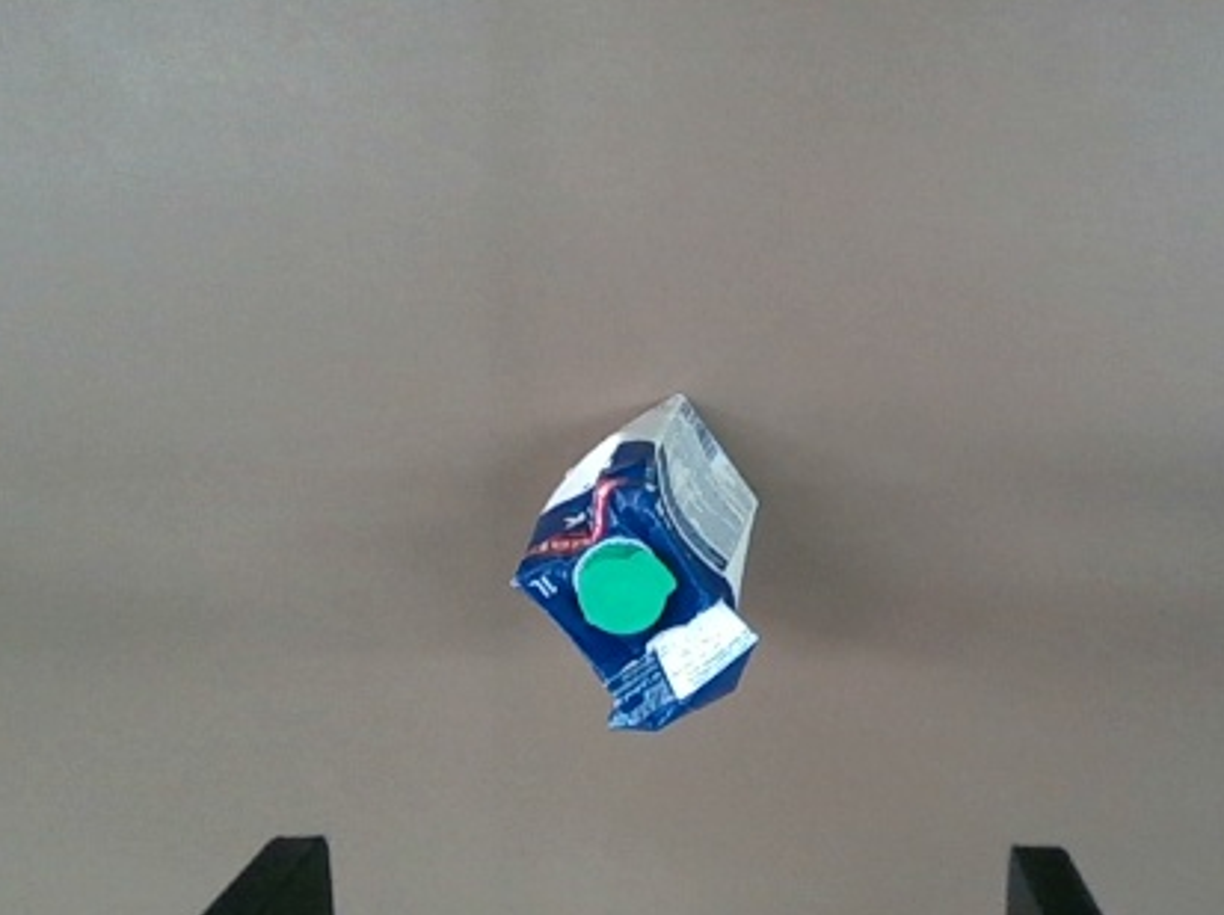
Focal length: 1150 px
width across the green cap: 3 centimeters
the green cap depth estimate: 40 centimeters
